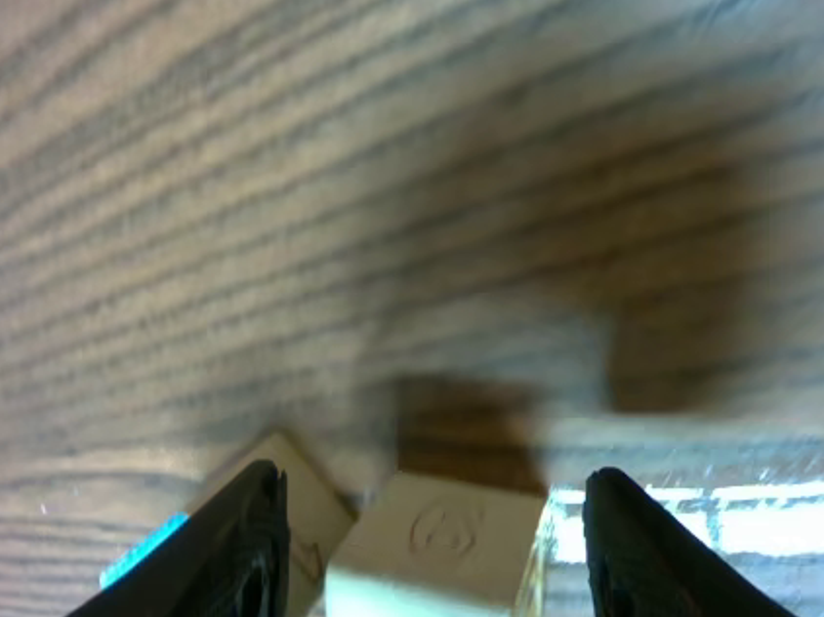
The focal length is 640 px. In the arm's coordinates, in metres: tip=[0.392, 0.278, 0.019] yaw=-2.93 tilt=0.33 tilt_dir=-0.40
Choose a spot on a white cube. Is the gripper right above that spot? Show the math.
White cube: pixel (442, 551)
Going straight down, the gripper lands at: (488, 419)
Gap right in the image ≈ -0.003 m
Gap up in the image ≈ -0.014 m
Image right, in the arm's axes = (cos(yaw), sin(yaw)) = (cos(-2.93), sin(-2.93)) = (-0.978, -0.210)
Image up, in the arm's axes = (-sin(yaw), cos(yaw)) = (0.210, -0.978)
Move = gap right × image right + gap up × image up = -0.003 × (-0.978, -0.210) + (-0.014) × (0.210, -0.978) = (0.000, 0.014) m
Target = tip + move = (0.392, 0.278) + (0.000, 0.014) = (0.392, 0.292) m
Length of the move = √(0.000² + 0.014²) = 0.014 m
Lined up (within 0.02 m)? 0.014 < 0.02, so yes
